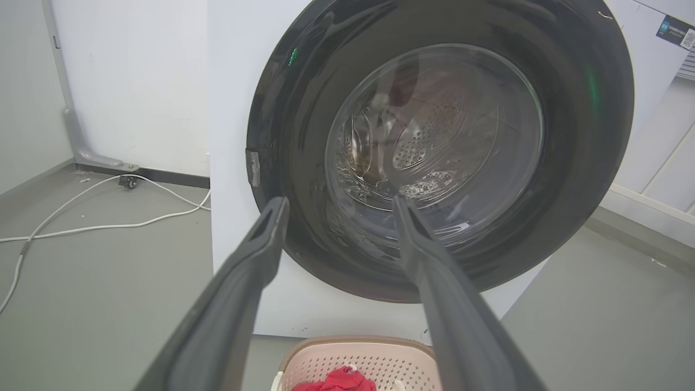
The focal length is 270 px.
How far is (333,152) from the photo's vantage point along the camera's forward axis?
379mm

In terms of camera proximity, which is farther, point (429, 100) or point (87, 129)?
point (87, 129)

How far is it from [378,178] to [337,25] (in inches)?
9.19

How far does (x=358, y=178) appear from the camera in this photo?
428 mm

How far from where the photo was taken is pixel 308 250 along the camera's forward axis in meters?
0.410

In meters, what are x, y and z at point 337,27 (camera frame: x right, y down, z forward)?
(-0.009, -0.167, 0.278)

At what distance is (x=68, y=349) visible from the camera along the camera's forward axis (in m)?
0.495

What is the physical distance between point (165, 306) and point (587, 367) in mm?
1088

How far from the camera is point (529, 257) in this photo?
418 mm

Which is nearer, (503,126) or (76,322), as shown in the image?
(503,126)

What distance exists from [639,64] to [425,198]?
35.6cm

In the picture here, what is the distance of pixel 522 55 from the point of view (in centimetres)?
29.9

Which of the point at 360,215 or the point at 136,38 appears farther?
the point at 136,38

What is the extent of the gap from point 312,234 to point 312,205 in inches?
1.89

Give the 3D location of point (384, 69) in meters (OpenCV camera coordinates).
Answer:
(0.047, -0.141, 0.322)

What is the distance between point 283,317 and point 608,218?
1.613 m

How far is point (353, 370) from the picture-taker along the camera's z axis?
0.506 meters

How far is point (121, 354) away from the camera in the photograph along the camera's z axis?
20.12 inches

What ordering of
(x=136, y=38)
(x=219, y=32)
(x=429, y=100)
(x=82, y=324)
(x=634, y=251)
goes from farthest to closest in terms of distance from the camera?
(x=634, y=251) → (x=136, y=38) → (x=82, y=324) → (x=429, y=100) → (x=219, y=32)

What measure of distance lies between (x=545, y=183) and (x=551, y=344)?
62.4cm

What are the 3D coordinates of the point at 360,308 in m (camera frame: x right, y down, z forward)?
(0.030, 0.247, 0.536)

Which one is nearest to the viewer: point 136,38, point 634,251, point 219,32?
point 219,32

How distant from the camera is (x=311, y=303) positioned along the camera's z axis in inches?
20.56
